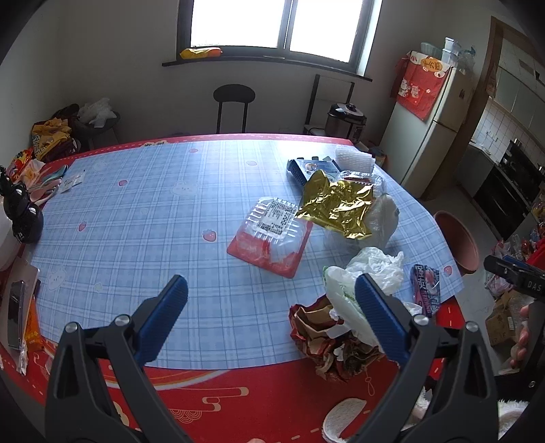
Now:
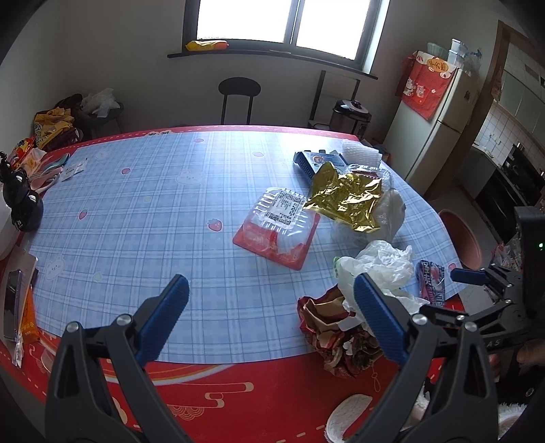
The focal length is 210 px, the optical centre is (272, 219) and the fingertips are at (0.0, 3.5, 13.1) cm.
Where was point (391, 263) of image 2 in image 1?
[381, 270]
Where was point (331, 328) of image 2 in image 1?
[321, 335]
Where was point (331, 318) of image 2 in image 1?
[321, 325]
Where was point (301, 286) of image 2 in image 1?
[294, 293]
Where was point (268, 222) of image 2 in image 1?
[260, 232]
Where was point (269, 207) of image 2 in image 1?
[261, 217]
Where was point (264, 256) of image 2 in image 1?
[257, 265]
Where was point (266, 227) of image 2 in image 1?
[258, 237]
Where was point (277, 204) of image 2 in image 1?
[269, 214]
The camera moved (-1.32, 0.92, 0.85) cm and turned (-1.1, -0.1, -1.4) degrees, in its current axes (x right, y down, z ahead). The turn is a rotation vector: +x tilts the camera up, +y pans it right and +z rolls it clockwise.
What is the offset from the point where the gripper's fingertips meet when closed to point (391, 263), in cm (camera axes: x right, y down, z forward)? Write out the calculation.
In image 1: (381, 270)
Lens distortion: too large to triangulate
Depth by eye ~ 24.1 cm
Right of the camera ~ 15.7 cm
Down from the camera ~ 5.8 cm
Offset = (right, down, depth) - fingertips = (15.7, 5.8, 24.1) - (0.0, 3.5, 13.1) = (15.7, 2.3, 11.0) cm
Between the fingers? no
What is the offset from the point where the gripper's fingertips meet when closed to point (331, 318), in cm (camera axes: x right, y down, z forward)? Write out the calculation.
In image 1: (321, 325)
Lens distortion: large, but it has little effect on this depth
With the camera's turn undone = (321, 325) rotated by (1.1, 0.1, 1.4) degrees = (318, 321)
Disparity in x = 318 - 331 = -13 px
Pixels from centre = 318 - 272 = 46 px
Depth = (focal length * move right - pixels from centre * move ahead) / disparity = (210 * (-1.32) - 46 * 0.85) / (-13) = (-277.2 - 39.1) / (-13) = -316.3 / (-13) = 24.3 cm
Right of the camera ~ 7.6 cm
Down from the camera ~ 12.8 cm
Offset = (right, down, depth) - fingertips = (7.6, 12.8, 24.3) - (0.0, 3.5, 13.1) = (7.6, 9.3, 11.2) cm
Between the fingers? no
